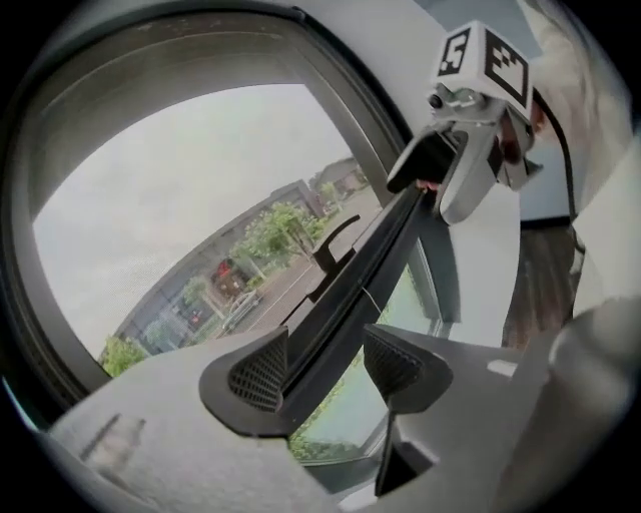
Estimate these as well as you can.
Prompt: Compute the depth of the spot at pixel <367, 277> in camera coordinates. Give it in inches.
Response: 9.0

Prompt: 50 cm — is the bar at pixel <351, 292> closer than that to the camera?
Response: yes

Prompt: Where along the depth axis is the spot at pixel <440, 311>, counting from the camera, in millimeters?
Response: 711

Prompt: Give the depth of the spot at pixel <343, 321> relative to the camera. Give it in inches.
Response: 7.6

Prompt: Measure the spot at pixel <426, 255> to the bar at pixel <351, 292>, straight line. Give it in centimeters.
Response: 56.1

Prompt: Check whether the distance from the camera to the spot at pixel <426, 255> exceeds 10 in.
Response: yes

